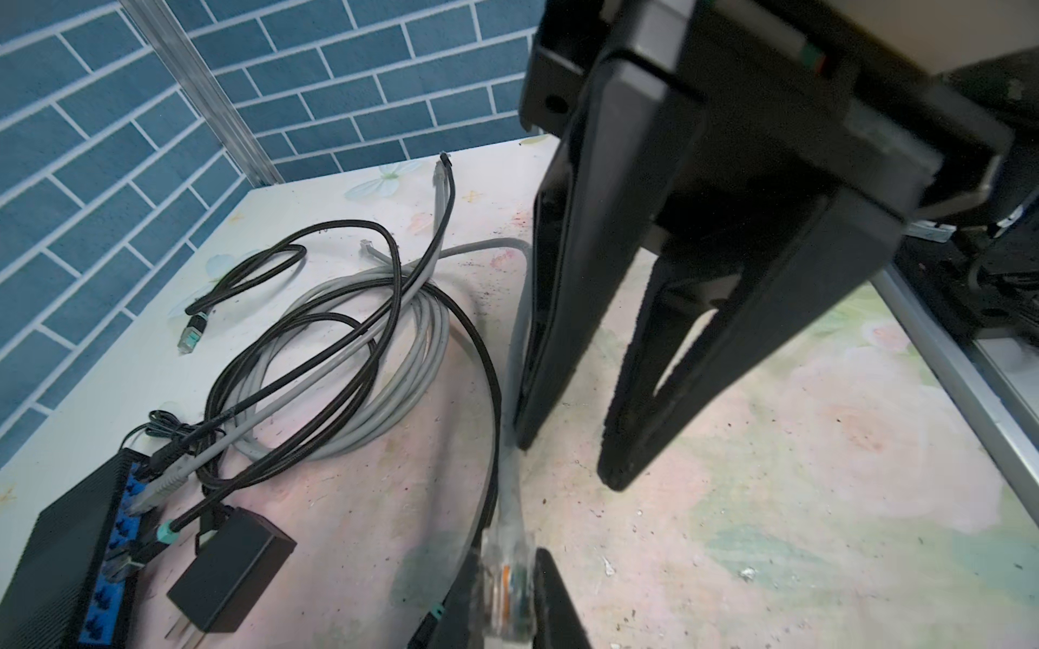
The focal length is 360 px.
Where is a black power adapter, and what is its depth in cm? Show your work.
Position in the image: (222, 584)
Endpoints: (194, 561), (253, 606)
Span in the image = √((253 - 194)² + (606 - 561)²) = 74 px
Actual span ≈ 4.1 cm
Distance = focal length × actual span / span in the image = 360 × 4.1 / 74 = 19.9 cm
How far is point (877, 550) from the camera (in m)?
0.166
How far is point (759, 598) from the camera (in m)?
0.165
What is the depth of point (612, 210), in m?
0.073
